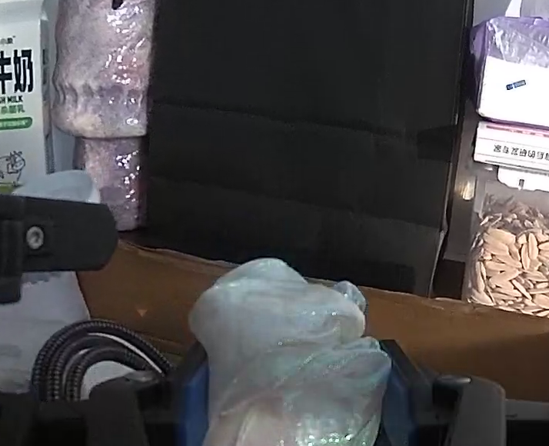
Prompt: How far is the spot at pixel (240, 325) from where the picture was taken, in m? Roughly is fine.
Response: Roughly 0.13 metres.

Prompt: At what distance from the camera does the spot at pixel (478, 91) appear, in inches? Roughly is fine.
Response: Looks like 14 inches.

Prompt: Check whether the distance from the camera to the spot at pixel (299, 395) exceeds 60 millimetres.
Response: yes

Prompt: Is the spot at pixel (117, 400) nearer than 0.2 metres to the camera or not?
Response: yes

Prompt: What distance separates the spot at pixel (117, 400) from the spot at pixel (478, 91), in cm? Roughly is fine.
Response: I get 33 centimetres.

